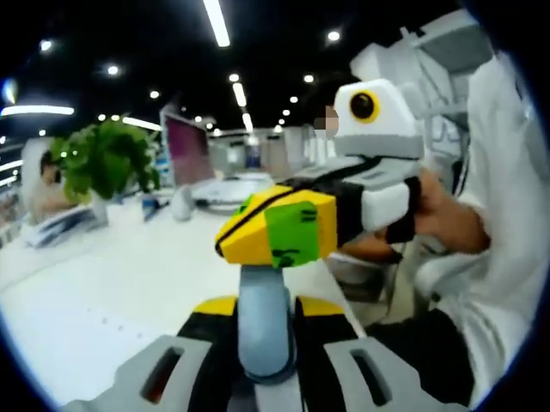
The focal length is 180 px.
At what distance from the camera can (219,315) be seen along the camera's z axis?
81 millimetres

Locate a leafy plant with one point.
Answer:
(103, 159)

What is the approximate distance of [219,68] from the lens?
2.672 meters

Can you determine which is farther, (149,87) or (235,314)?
(149,87)

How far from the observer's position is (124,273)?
0.144m

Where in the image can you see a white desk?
(112, 275)

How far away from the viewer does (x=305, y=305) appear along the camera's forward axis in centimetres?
9.2

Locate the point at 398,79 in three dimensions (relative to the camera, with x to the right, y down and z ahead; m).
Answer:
(1.548, -1.671, 1.420)

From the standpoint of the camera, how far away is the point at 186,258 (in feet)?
0.615

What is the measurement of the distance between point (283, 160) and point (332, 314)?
5.899 m

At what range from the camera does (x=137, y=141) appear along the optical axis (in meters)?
0.333

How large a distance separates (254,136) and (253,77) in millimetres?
2274

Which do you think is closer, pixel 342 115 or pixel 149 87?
pixel 342 115

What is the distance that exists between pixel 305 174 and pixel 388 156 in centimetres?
6.6

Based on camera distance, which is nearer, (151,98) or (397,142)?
(397,142)

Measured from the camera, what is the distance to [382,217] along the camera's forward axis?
7.5cm

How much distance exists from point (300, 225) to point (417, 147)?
105 mm

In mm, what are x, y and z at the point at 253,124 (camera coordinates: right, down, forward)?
(-661, -2761, 5212)

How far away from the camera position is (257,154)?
18.410ft
